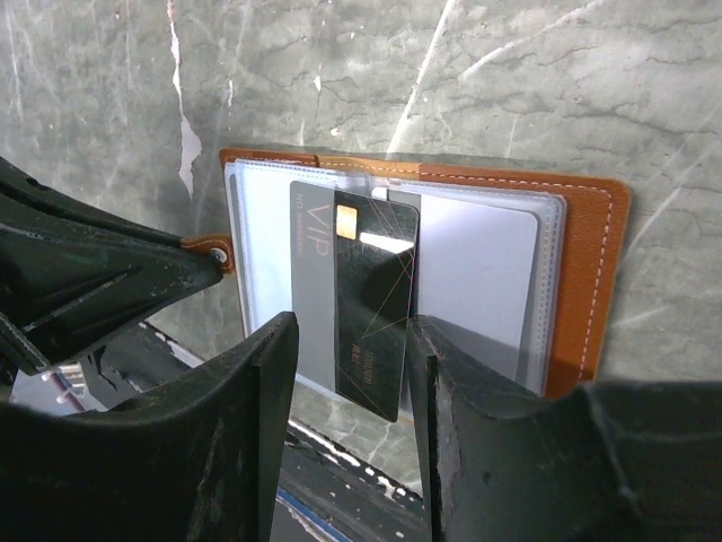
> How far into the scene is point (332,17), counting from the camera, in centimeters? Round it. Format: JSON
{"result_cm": 14}
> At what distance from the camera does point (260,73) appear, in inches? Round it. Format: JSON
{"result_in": 7}
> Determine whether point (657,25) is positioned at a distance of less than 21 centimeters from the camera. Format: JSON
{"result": true}
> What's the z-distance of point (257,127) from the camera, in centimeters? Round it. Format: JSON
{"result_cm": 18}
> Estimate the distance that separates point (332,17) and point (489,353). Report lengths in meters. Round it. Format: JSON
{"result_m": 0.12}
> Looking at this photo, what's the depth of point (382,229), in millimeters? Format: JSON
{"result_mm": 146}
